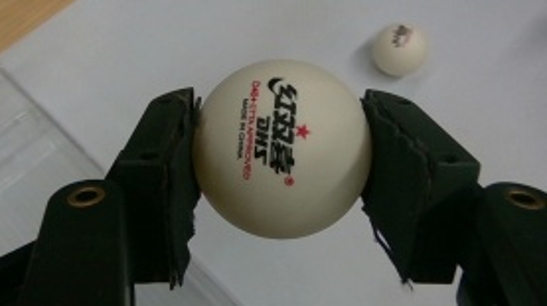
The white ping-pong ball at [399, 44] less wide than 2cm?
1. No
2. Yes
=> 1
